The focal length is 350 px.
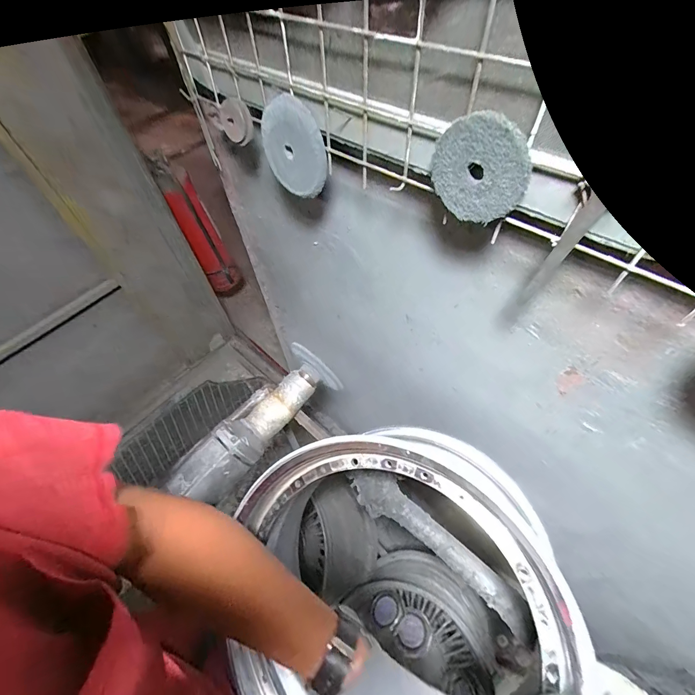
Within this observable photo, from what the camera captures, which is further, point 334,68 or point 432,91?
point 334,68

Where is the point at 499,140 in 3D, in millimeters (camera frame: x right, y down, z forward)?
(120, -163, 273)

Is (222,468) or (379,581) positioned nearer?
(222,468)

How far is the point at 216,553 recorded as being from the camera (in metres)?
0.304

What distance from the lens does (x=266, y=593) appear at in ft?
0.992

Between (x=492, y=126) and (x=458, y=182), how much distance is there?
5.3cm

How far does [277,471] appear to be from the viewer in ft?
1.497

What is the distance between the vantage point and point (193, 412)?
1532 millimetres

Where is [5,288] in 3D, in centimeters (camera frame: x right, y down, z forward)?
(-115.7, -20.1, 116.9)

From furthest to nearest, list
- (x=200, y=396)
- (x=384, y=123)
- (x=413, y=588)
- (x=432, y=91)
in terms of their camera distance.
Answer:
(x=200, y=396) > (x=413, y=588) > (x=384, y=123) > (x=432, y=91)

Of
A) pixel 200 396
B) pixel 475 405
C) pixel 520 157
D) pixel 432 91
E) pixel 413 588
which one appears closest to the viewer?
pixel 520 157

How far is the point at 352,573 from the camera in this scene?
2.816 feet

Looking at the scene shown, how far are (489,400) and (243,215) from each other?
603 millimetres

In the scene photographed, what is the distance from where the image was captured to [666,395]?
0.383 meters

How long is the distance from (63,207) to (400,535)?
4.819ft

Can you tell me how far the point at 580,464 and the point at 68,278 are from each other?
5.068 feet

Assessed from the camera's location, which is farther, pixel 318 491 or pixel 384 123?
pixel 318 491

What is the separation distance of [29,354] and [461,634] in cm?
157.0

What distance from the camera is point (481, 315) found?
0.501 meters

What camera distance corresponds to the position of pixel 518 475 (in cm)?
70.6

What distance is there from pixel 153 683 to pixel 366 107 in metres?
0.506

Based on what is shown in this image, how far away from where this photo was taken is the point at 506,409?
59.4cm

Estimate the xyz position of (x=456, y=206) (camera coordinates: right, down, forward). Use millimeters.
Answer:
(105, -136, 333)
